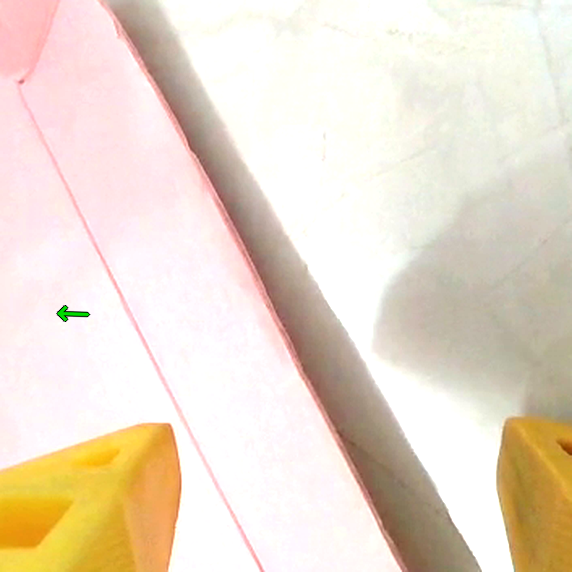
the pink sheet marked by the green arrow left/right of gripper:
Left.
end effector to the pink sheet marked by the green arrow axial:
5.7 centimeters.
